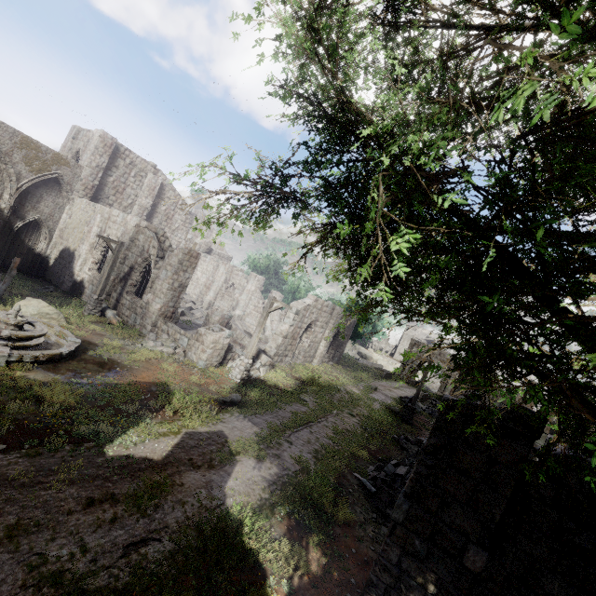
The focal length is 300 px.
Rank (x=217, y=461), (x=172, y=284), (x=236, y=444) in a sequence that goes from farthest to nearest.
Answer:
1. (x=172, y=284)
2. (x=236, y=444)
3. (x=217, y=461)

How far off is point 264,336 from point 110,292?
47.0ft

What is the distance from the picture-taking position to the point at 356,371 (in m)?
33.8

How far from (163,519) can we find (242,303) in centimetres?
2692

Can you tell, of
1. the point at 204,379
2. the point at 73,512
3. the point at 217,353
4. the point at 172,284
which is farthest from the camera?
the point at 172,284

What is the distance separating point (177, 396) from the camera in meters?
11.4

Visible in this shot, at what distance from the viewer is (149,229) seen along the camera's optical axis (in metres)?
20.3

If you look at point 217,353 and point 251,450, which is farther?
point 217,353

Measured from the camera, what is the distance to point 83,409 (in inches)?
328

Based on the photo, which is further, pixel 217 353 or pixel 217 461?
pixel 217 353

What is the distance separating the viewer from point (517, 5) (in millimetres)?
3391

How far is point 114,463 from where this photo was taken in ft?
22.9

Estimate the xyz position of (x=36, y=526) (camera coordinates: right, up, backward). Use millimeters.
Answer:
(-4410, -3860, -5031)

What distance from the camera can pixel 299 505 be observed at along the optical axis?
8.20m

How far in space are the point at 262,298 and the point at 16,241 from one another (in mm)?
20590

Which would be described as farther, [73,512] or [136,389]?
[136,389]

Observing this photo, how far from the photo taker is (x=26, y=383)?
28.1 ft

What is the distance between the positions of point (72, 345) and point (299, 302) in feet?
47.6

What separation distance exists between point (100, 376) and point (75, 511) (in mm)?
5865

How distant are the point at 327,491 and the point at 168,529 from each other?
16.3 feet

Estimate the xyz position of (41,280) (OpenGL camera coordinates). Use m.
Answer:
(-20.22, 1.36, -23.48)

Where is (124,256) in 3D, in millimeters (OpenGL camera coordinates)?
(-11747, 2803, -20156)

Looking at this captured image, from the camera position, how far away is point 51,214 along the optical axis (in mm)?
24359
